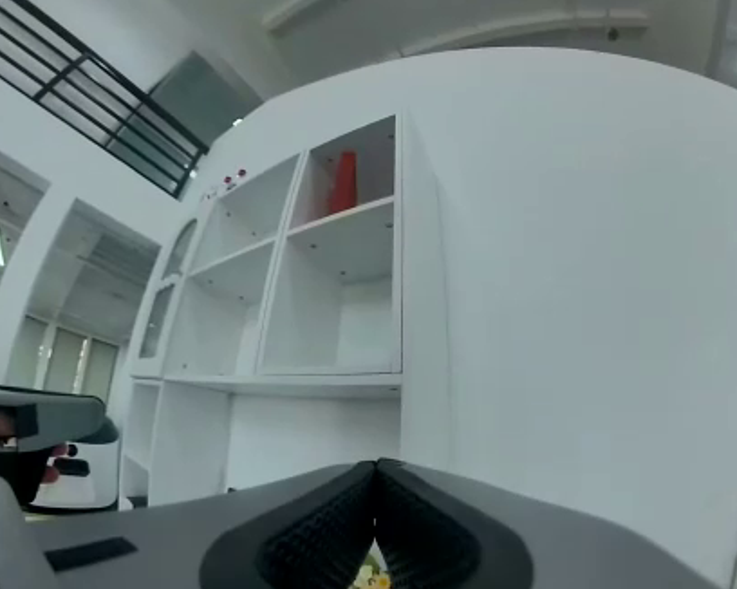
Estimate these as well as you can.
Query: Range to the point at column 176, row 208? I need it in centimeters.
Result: approximately 204.7 centimeters
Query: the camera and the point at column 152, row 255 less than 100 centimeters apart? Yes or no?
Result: no
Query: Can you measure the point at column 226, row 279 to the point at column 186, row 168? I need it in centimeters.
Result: approximately 245.7 centimeters
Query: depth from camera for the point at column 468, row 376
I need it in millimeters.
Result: approximately 536 millimeters
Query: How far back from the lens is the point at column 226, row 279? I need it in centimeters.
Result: approximately 78.3 centimeters
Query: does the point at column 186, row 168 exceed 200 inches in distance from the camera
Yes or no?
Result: no
